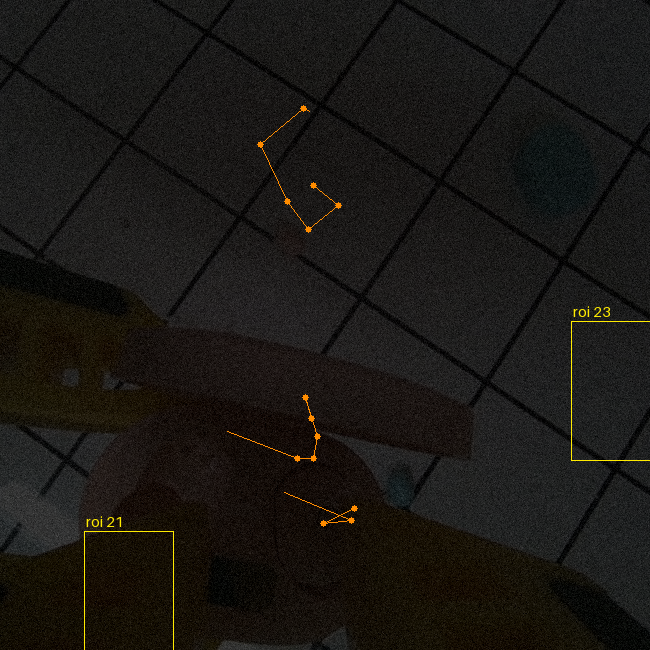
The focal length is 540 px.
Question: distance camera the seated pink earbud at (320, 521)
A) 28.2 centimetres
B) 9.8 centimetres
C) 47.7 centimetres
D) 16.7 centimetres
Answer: B

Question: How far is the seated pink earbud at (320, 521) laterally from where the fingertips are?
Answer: 0.9 centimetres right

